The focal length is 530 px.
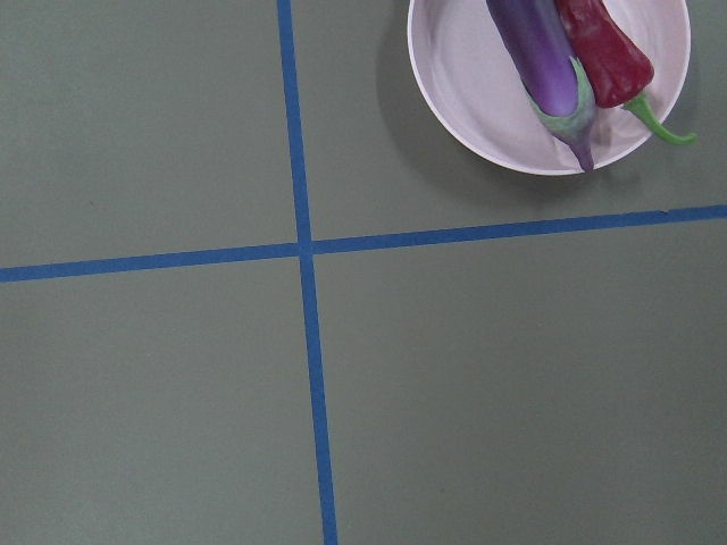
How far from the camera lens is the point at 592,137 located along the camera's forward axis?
1.255ft

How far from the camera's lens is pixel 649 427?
1.275 feet

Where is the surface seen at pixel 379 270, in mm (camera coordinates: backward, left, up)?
(-388, -12, 3)

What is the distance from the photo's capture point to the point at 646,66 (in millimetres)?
346

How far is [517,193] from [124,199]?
28.9 centimetres

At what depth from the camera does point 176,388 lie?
383 mm

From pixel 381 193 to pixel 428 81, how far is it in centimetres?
8.5

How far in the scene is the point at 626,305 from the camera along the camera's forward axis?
39.0 cm

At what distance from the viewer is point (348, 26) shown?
1.282 feet

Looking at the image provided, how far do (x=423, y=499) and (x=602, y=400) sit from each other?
0.495 ft

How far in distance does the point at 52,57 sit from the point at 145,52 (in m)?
0.069

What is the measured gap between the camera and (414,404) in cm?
38.6

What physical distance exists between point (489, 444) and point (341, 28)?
0.325 meters

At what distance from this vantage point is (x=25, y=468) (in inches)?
14.98

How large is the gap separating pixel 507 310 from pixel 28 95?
1.266ft

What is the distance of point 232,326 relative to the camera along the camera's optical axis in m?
0.385

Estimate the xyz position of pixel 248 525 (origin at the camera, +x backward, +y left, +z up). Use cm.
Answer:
(-38.3, 8.4, -18.2)

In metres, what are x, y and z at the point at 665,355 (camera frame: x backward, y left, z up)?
(-0.390, -0.223, -0.060)
